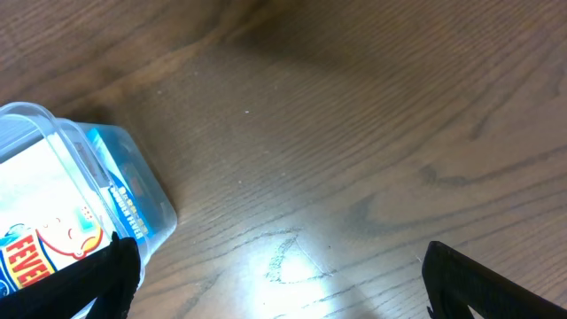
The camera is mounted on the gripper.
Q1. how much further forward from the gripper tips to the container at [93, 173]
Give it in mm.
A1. 110 mm.

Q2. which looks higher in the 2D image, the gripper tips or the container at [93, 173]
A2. The container at [93, 173].

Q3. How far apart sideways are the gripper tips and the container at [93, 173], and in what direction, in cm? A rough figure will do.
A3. 14 cm to the left.

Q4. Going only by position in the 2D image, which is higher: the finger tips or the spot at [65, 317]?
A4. The finger tips.

